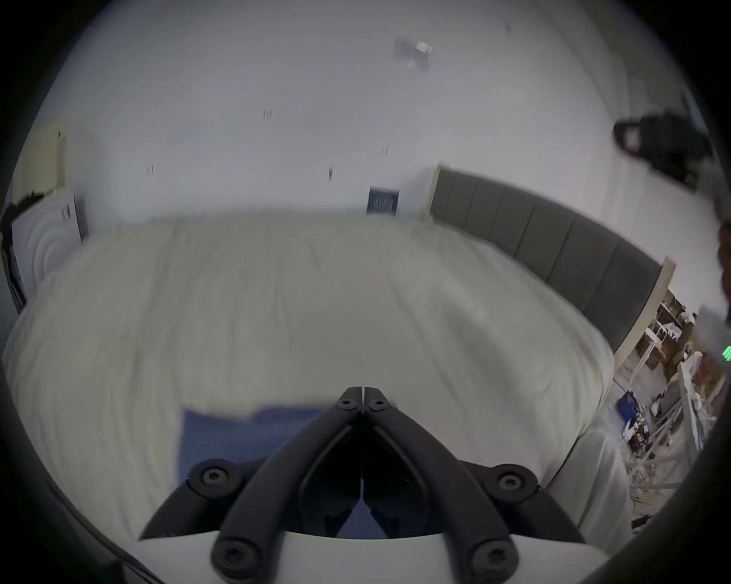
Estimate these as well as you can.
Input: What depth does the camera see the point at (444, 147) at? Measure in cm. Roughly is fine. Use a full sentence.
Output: In camera coordinates, the point at (444, 147) has a depth of 105 cm.
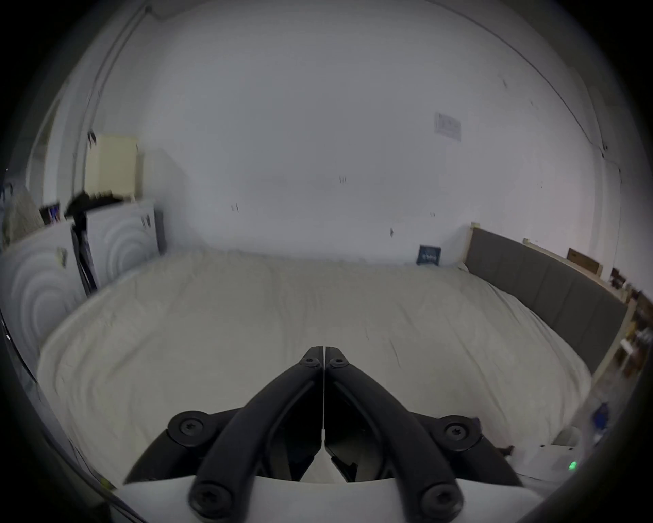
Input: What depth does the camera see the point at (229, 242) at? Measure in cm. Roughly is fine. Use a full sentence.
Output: In camera coordinates, the point at (229, 242) has a depth of 114 cm.
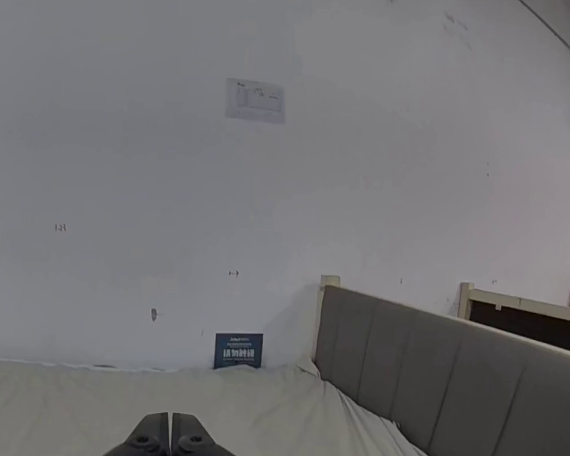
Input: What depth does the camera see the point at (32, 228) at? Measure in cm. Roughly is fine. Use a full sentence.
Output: In camera coordinates, the point at (32, 228) has a depth of 92 cm.
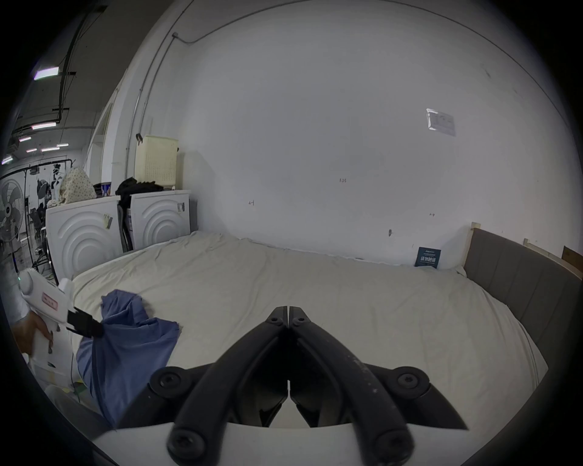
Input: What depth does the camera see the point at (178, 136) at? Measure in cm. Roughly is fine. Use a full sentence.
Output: In camera coordinates, the point at (178, 136) has a depth of 141 cm.
